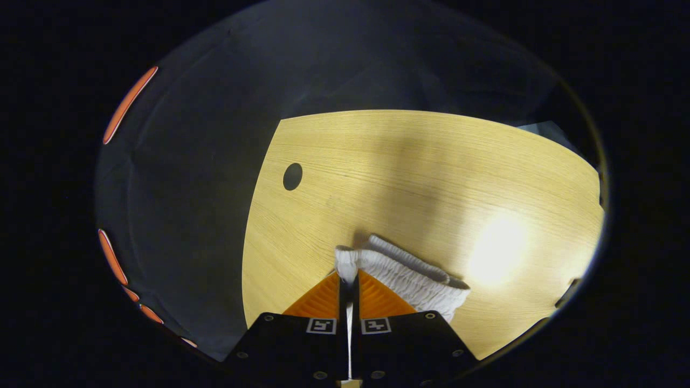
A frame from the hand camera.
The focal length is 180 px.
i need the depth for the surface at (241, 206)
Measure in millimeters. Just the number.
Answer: 369
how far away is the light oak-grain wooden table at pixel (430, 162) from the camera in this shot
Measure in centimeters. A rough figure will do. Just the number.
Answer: 19
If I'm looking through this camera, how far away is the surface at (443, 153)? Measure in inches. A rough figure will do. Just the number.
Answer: 7
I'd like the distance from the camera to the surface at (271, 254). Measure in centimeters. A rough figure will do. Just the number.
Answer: 32
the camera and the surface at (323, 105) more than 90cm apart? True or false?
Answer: false
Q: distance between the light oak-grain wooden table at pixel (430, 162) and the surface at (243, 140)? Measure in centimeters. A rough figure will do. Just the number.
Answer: 38
